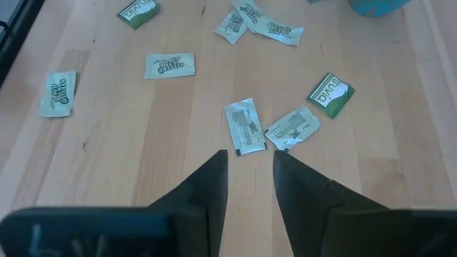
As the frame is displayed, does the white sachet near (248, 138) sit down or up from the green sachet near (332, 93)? Down
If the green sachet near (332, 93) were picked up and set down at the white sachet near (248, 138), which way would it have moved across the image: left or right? Left
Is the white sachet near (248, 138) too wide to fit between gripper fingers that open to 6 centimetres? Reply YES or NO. NO
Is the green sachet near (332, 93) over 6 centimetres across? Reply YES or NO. NO
